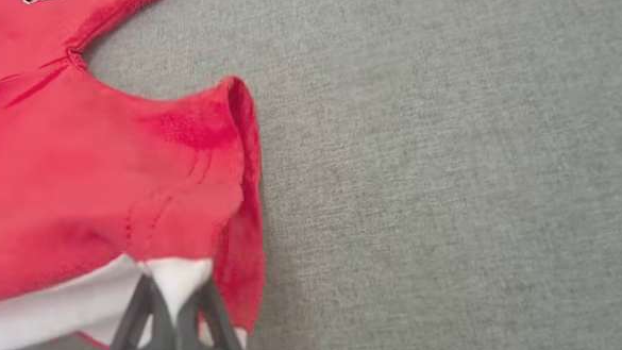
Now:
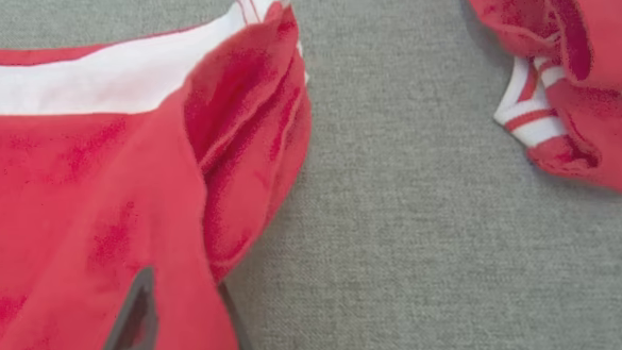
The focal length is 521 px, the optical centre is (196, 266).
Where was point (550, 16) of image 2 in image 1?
out of view
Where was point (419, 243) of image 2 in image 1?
out of view
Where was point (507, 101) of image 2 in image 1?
out of view
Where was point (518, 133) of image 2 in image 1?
out of view
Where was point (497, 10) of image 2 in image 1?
out of view
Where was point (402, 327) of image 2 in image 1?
out of view
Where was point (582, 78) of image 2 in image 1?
out of view
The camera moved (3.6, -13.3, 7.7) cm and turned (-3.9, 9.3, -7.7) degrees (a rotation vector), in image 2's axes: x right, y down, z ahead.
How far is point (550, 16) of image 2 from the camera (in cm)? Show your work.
Same point in image 1: out of view, so can't triangulate
Depth by eye ≈ 15.4 cm
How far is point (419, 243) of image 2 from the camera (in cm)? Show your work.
Same point in image 1: out of view, so can't triangulate
Depth by eye ≈ 14.8 cm
